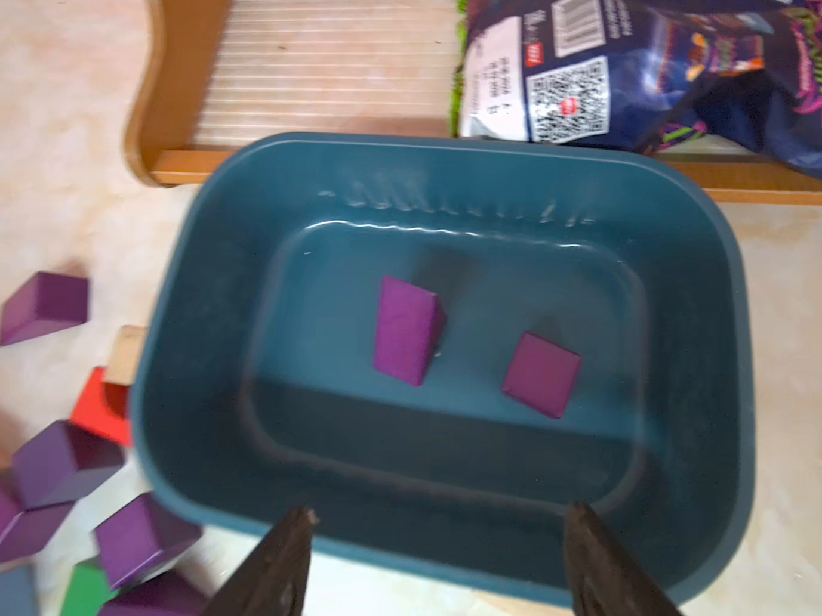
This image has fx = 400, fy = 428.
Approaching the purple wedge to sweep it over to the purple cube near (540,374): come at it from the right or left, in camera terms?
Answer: left
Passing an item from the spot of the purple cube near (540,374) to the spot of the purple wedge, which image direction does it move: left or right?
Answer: left
